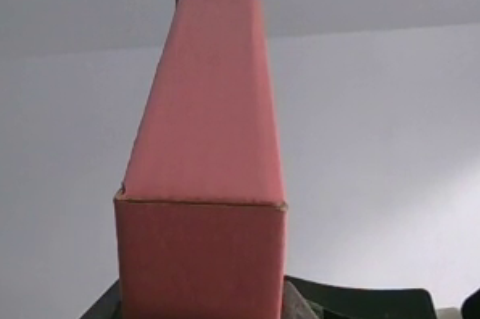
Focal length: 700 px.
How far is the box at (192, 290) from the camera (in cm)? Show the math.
Physical size ~ 2.5 cm
Edges: (121, 290), (282, 290)
Size in the image = 282 - 121 = 161 px
Depth = focal length * physical size / size in the image = 700 * 2.5 / 161 = 10.9 cm
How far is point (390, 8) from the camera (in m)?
0.949
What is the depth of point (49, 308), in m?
0.811
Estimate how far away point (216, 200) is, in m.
0.101
